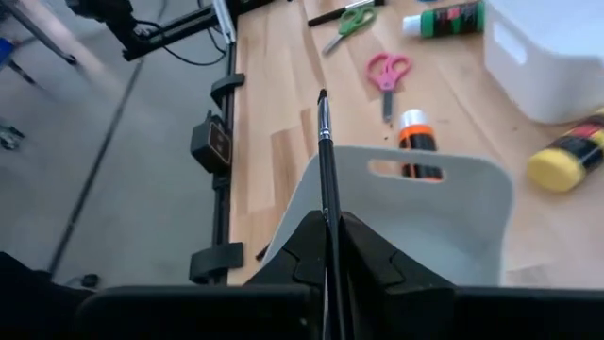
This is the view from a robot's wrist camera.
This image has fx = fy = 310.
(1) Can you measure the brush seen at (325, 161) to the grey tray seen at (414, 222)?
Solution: 18.4cm
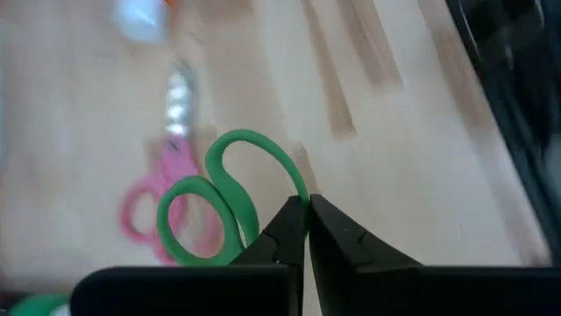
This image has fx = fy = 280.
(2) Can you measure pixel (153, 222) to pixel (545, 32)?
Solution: 24.8cm
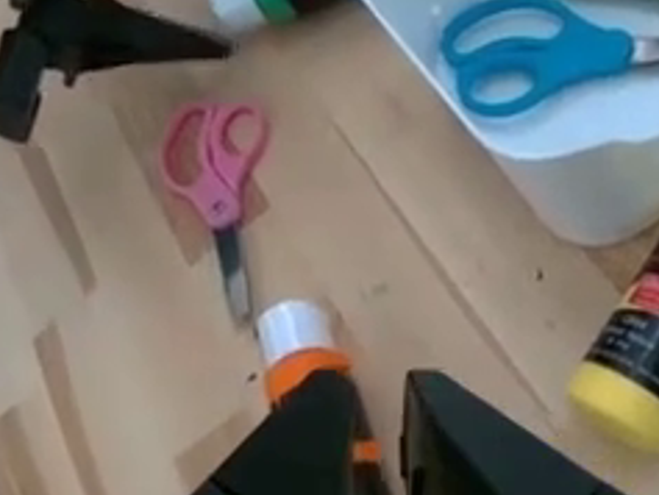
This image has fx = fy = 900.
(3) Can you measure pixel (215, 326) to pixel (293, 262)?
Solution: 4.3cm
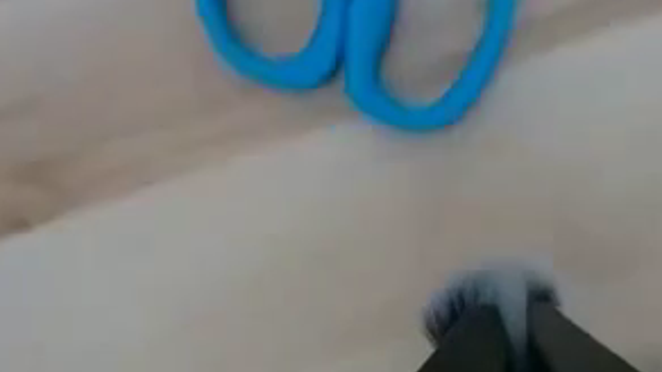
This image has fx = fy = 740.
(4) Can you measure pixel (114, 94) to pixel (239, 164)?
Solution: 2.7cm
